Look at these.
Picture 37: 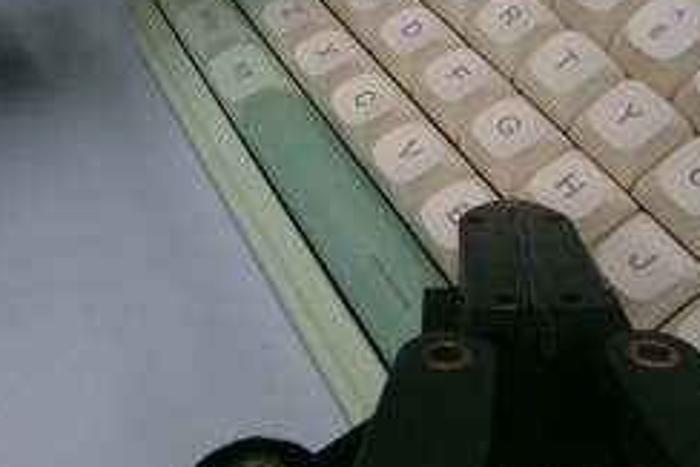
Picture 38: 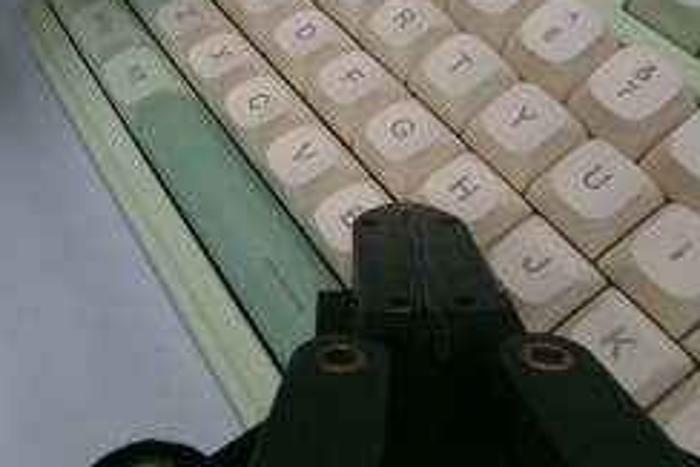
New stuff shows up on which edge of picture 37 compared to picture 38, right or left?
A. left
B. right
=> A
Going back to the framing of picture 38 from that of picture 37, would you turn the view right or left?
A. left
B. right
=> B
